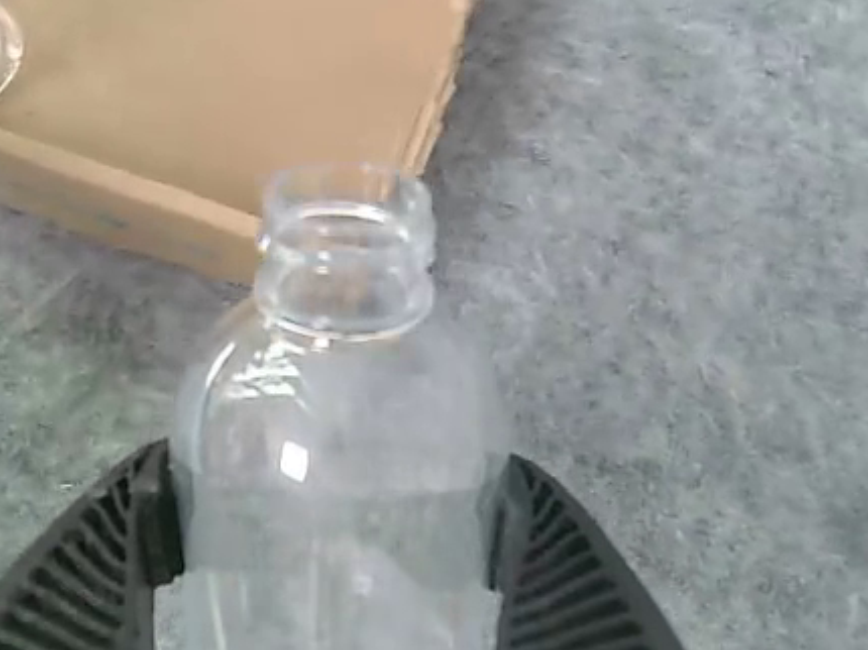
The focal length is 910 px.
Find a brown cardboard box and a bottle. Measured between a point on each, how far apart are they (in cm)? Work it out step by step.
Brown cardboard box: pixel (261, 7), depth ~ 28.6 cm
Bottle: pixel (360, 638), depth ~ 13.5 cm
Difference in the image plane ~ 15.1 cm
Depth difference = 28.6 - 13.5 = 15.1 cm
Distance = sqrt(difference in the image plane**2 + depth difference**2) = sqrt(15.1**2 + 15.1**2) = 21.4 cm
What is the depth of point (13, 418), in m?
0.247
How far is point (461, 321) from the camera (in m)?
0.259
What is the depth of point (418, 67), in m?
0.283
